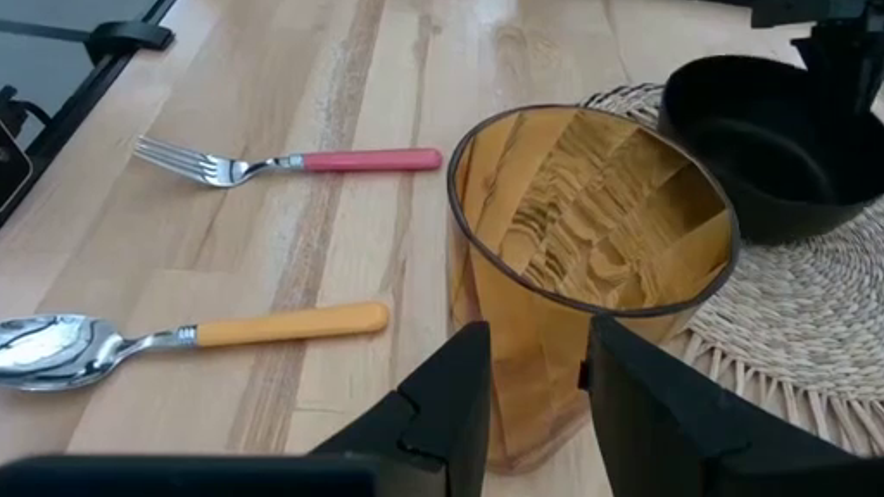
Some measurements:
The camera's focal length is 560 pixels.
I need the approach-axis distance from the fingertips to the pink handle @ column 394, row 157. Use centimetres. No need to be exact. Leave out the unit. 29
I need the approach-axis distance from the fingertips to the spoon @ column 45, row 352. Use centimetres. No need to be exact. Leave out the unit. 12
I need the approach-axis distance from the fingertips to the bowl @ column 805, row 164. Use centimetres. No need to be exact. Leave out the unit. 33
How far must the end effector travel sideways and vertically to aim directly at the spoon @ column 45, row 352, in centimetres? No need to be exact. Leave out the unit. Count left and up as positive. (+21, -8)
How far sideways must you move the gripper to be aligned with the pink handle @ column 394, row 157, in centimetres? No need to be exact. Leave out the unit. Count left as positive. +7
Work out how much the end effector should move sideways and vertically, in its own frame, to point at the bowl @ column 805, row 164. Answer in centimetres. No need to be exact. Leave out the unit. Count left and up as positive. (-24, -4)
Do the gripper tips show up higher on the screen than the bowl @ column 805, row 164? no
